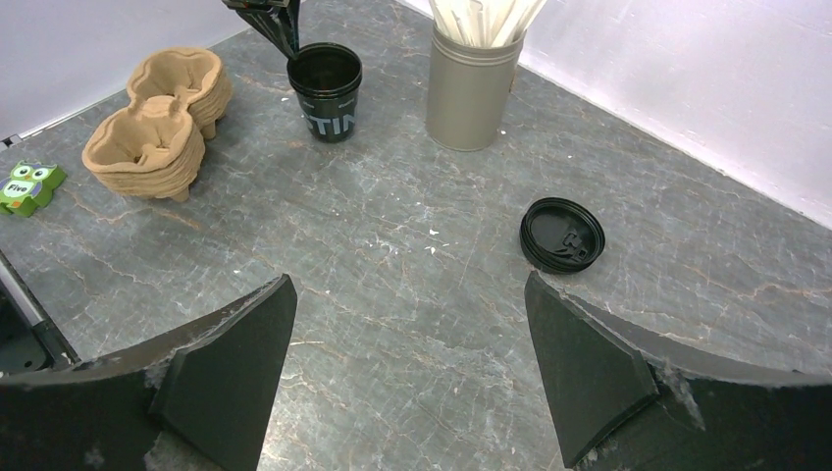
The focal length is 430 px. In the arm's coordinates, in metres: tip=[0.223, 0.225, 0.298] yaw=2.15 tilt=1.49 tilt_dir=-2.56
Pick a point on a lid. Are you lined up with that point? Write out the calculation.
Lid: pixel (561, 233)
Where the gripper would land, going straight down: (399, 432)
Offset right in the picture ~ 0.181 m
Offset up in the picture ~ 0.209 m
Picture right, in the arm's axes = (cos(yaw), sin(yaw)) = (cos(2.15), sin(2.15)) = (-0.547, 0.837)
Picture up, in the arm's axes = (-sin(yaw), cos(yaw)) = (-0.837, -0.547)
Move = offset right * picture right + offset up * picture up = 0.181 * (-0.547, 0.837) + 0.209 * (-0.837, -0.547) = (-0.274, 0.037) m
New position = tip + move = (0.223, 0.225) + (-0.274, 0.037) = (-0.051, 0.262) m
Distance to move = sqrt((-0.274)**2 + 0.037**2) = 0.276 m
Lined up (within 0.02 m)? 0.276 >= 0.02, so no
